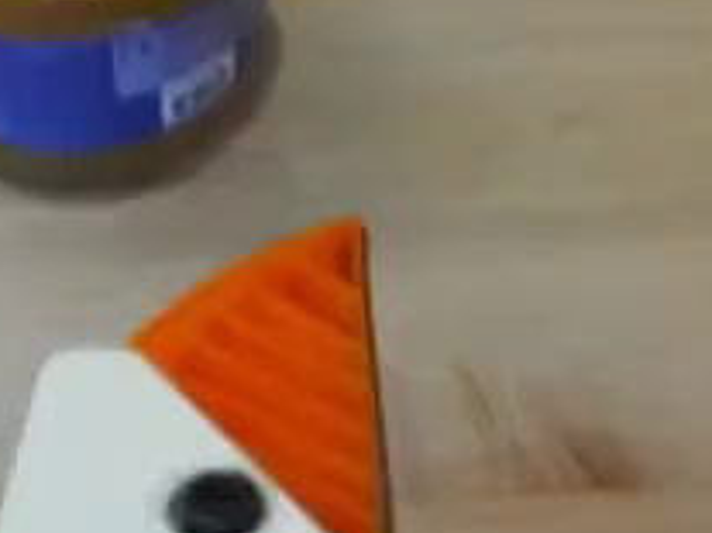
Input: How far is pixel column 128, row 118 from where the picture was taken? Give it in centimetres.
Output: 36.9 cm
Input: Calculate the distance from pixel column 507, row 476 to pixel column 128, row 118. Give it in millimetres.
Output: 152 mm
